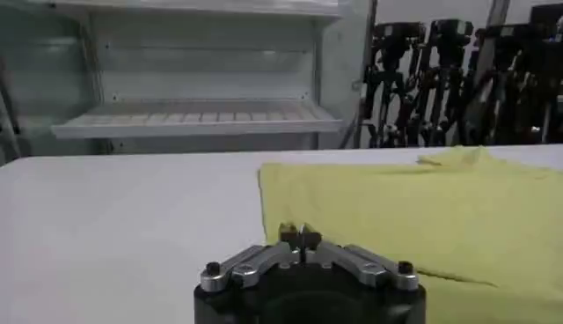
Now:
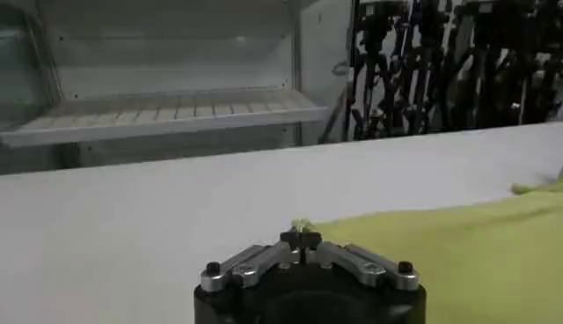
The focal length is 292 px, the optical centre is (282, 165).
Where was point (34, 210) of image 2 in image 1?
[79, 184]
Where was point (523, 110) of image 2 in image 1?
[547, 133]
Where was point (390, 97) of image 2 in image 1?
[404, 114]
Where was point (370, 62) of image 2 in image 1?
[388, 80]
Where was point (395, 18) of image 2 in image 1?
[413, 39]
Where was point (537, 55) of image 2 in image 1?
[561, 80]
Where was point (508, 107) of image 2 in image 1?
[527, 130]
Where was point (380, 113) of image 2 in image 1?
[394, 129]
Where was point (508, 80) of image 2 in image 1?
[529, 103]
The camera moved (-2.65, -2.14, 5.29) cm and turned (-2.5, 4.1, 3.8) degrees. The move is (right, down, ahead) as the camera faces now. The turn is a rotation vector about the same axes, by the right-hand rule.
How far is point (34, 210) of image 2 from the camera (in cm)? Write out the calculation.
Match in image 1: (79, 184)
Lens distortion: small
Corrected for the turn = (79, 184) rotated by (2.5, -4.1, -3.8) degrees = (48, 187)
Disparity in y = 187 - 210 = -23 px
Pixels from centre = 187 - 165 = 22 px
Depth = (focal length * move down - pixels from centre * move ahead) / disparity = (292 * (-2.14) - 22 * 5.29) / (-23) = (-624.88 - 116.38) / (-23) = -741.26 / (-23) = 32.2 cm
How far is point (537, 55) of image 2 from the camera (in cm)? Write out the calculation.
Match in image 1: (561, 80)
Lens distortion: small
Corrected for the turn = (561, 80) rotated by (2.5, -4.1, -3.8) degrees = (521, 55)
Disparity in x = 521 - 537 = -16 px
Pixels from centre = 521 - 282 = 239 px
Depth = (focal length * move right - pixels from centre * move ahead) / disparity = (292 * (-2.65) - 239 * 5.29) / (-16) = (-773.8 - 1264.31) / (-16) = -2038.11 / (-16) = 127.4 cm
